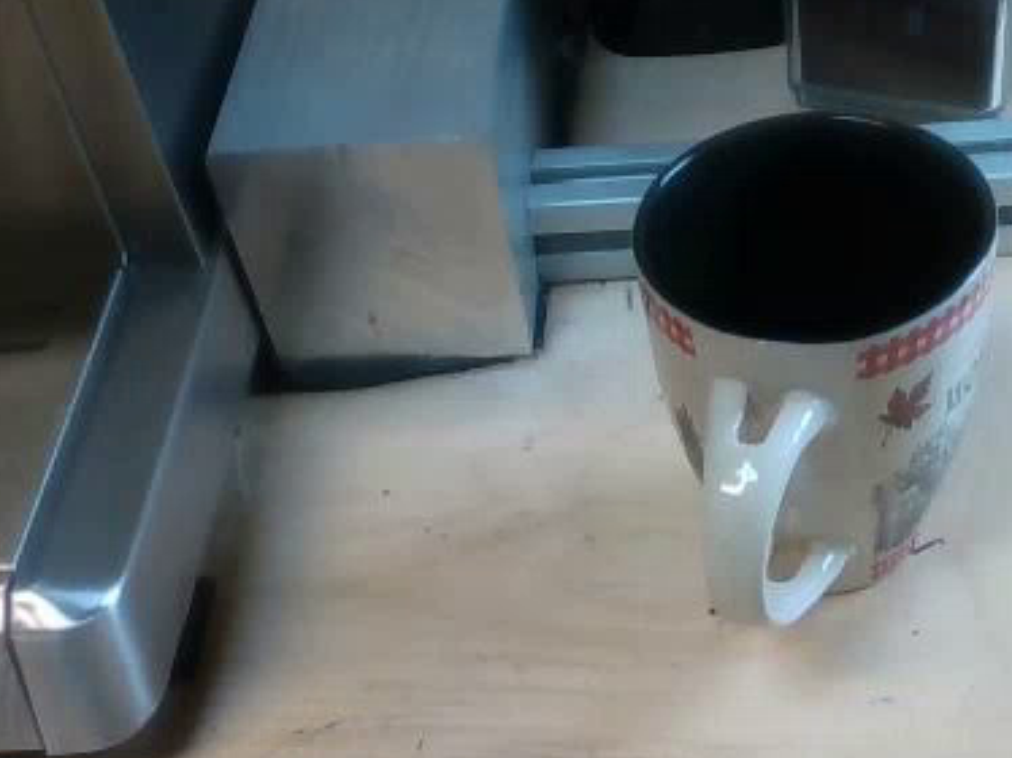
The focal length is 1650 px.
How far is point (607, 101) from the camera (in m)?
0.582
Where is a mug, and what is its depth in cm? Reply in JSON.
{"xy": [929, 439], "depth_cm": 38.4}
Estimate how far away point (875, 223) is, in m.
0.400
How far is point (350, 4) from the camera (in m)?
0.489
